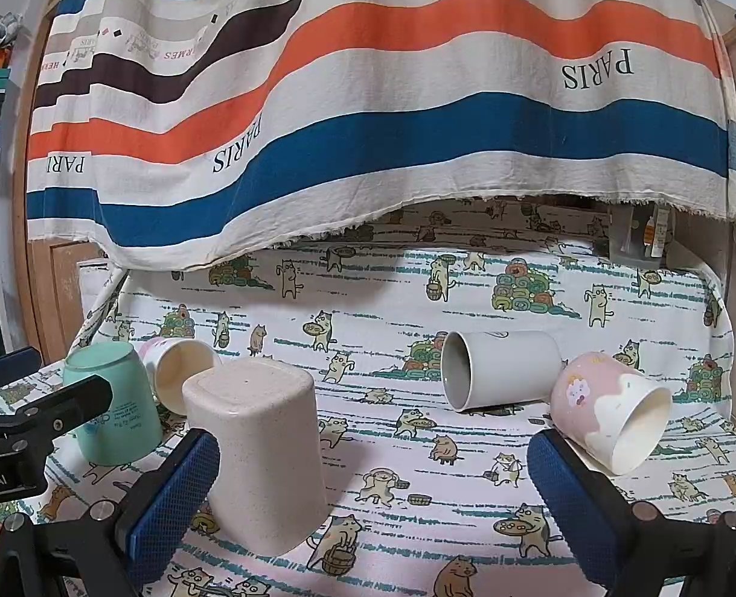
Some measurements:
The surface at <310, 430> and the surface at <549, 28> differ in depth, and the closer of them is the surface at <310, 430>.
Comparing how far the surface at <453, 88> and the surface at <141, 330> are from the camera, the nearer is the surface at <453, 88>.
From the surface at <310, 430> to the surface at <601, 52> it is 49.8 cm.
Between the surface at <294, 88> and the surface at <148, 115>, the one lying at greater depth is the surface at <148, 115>.
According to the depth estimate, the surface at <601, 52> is 30.5 cm from the camera.
